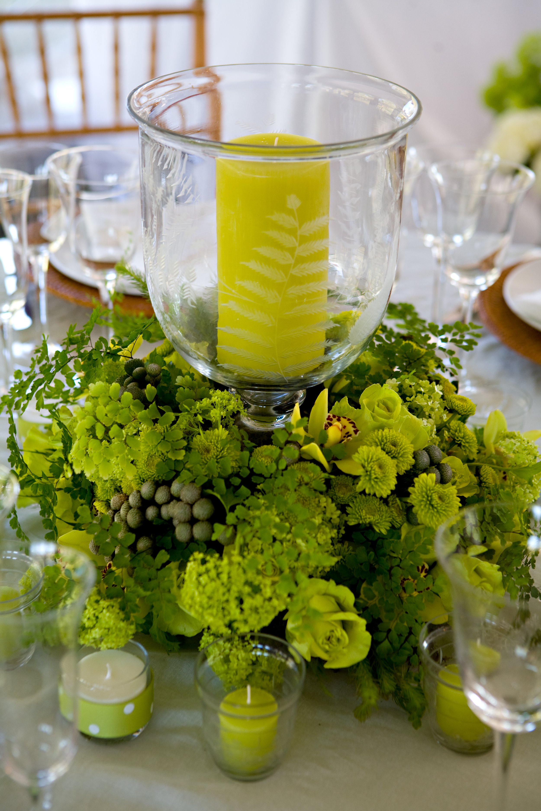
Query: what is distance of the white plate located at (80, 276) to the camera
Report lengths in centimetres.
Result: 123.8 centimetres
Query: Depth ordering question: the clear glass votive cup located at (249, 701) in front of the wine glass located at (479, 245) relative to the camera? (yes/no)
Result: yes
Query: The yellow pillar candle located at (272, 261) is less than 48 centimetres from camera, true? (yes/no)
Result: no
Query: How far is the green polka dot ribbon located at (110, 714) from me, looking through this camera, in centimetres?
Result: 70.4 centimetres
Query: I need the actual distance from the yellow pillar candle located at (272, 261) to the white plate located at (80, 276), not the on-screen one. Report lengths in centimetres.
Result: 53.4 centimetres
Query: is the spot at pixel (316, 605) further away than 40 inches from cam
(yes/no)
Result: no
